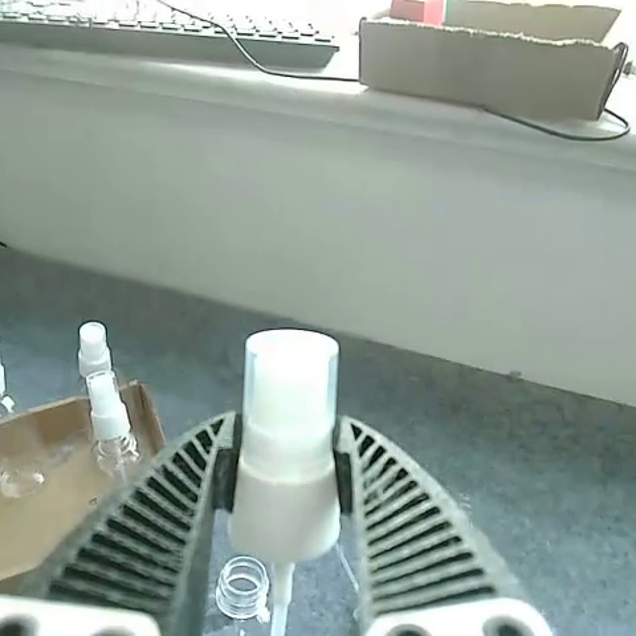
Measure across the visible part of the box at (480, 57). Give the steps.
Physical span ≈ 17.6 cm
Edge pixels: (360, 51), (620, 65)
Span in pixels = √((620 - 360)² + (65 - 51)²) = 260 px
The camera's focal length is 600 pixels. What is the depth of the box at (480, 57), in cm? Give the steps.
Depth = focal length · physical span / span in pixels = 600 · 17.6 / 260 = 40.6 cm
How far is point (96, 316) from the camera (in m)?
0.664
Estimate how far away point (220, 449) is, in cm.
11.9
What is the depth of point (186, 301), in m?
0.688
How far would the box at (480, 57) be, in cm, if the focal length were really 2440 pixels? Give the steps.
Depth = focal length · physical span / span in pixels = 2440 · 17.6 / 260 = 165.2 cm
